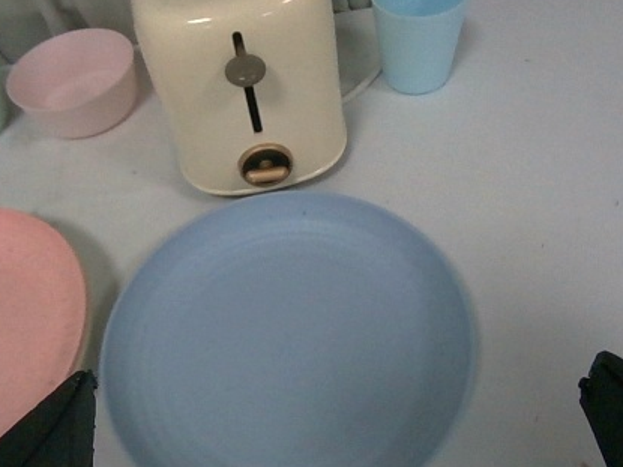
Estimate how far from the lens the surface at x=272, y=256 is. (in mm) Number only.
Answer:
420
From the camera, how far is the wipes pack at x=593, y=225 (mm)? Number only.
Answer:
not in the image
